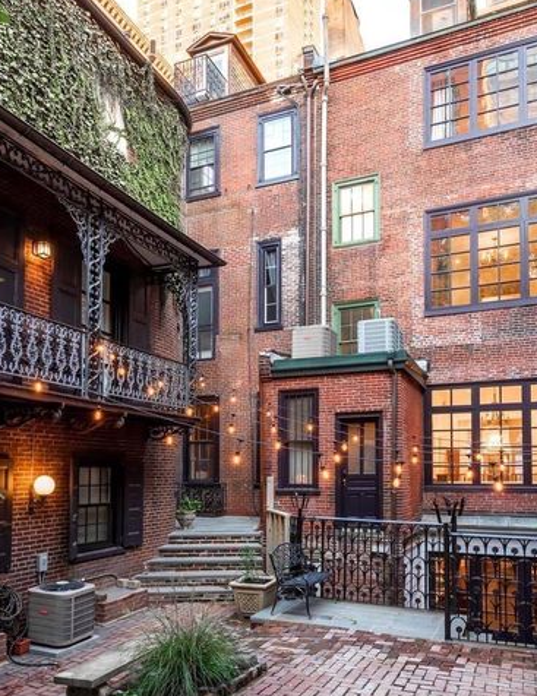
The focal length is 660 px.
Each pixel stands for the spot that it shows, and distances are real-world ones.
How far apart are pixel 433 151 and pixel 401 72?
2251 millimetres

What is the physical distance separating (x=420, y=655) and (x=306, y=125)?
1318cm

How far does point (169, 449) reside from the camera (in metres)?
12.9

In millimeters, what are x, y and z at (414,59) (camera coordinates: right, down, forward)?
(3571, -7053, 15655)

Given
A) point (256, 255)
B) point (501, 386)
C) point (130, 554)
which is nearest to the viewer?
point (130, 554)

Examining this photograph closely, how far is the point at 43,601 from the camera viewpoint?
331 inches

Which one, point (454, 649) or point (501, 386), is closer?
point (454, 649)

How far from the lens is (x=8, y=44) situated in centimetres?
913

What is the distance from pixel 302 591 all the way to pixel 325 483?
11.1 ft

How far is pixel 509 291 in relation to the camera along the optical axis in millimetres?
14334

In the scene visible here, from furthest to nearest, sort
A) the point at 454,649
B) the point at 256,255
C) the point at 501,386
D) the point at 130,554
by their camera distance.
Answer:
the point at 256,255
the point at 501,386
the point at 130,554
the point at 454,649

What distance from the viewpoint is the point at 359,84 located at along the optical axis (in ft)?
53.6

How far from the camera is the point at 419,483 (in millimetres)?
13995

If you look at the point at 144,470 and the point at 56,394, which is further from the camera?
the point at 144,470

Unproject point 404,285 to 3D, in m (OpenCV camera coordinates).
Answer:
(3.23, -1.48, 15.48)

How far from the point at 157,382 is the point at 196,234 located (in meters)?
8.03

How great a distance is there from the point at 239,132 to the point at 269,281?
4.37 m

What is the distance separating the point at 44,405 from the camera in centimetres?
842

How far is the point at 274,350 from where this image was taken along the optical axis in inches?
649

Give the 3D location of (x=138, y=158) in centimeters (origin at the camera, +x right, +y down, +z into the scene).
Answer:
(-249, -362, 1240)

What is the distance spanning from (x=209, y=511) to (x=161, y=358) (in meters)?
6.33

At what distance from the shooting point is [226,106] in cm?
1815

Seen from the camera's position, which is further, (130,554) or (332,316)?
(332,316)
